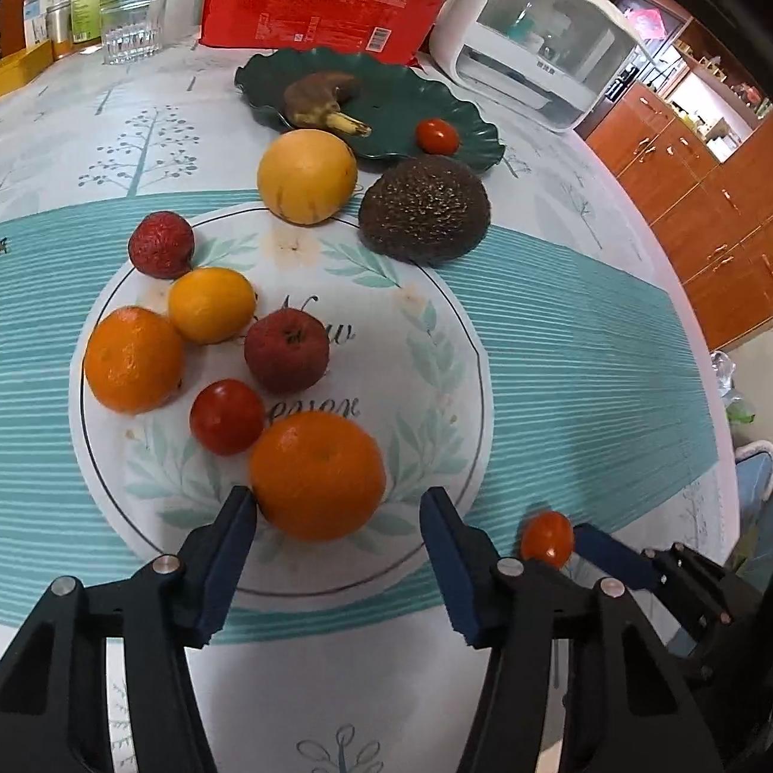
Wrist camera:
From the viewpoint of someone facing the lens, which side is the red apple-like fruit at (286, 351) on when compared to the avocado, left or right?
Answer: Right
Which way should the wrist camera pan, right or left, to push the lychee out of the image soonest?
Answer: Right
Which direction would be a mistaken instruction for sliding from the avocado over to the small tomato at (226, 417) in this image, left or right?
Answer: Right
